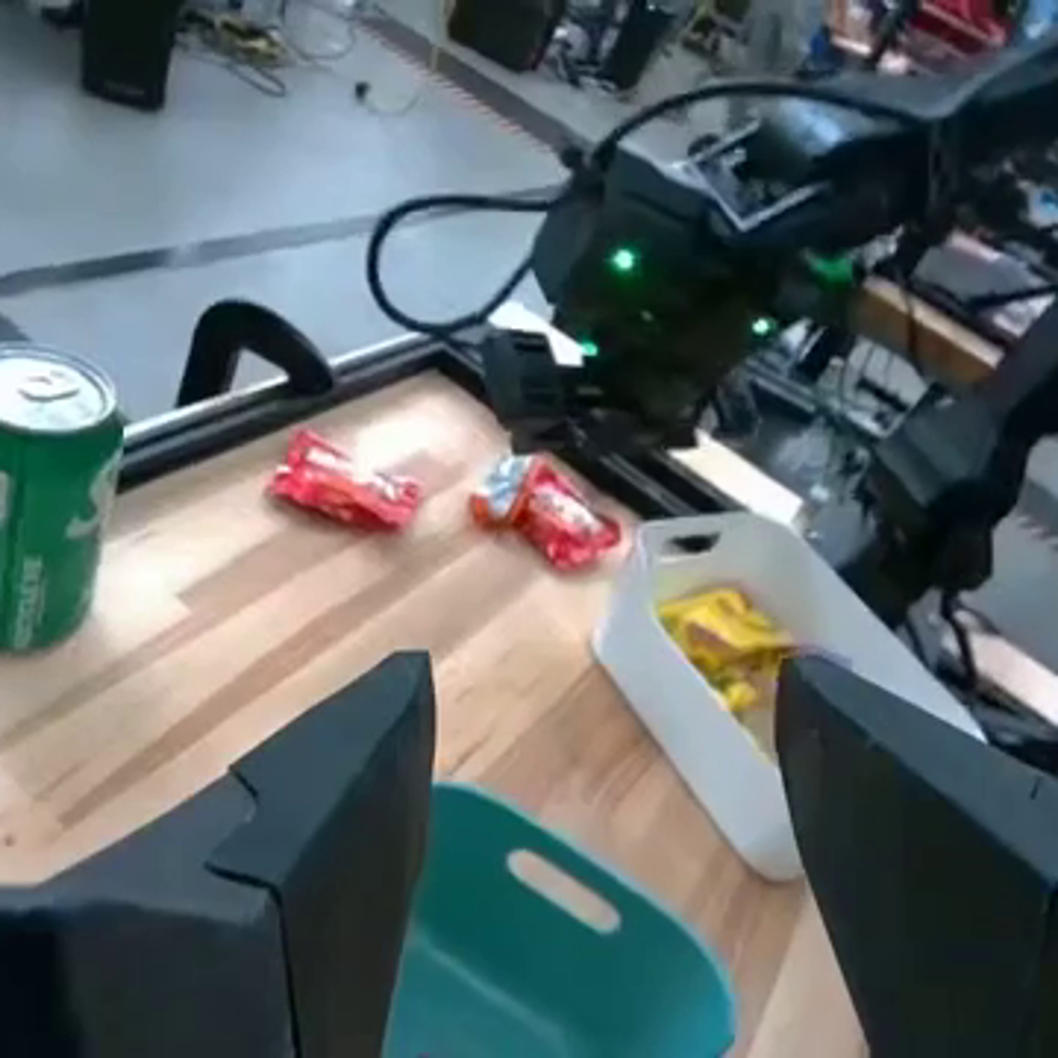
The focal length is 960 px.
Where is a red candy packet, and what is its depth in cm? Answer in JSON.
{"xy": [324, 483], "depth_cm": 56.0}
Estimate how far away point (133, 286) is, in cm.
230.5
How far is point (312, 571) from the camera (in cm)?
51.9
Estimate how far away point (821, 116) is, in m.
0.423
